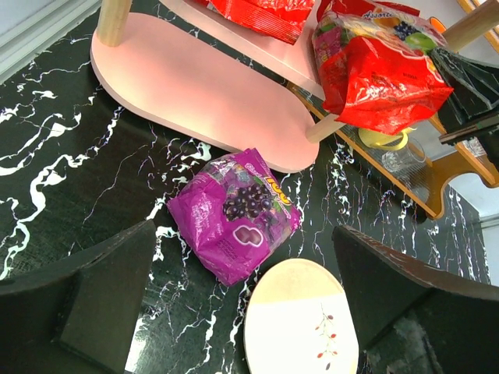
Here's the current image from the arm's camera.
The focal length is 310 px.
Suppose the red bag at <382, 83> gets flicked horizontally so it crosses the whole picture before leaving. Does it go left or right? Left
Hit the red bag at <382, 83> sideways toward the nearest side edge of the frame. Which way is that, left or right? Right
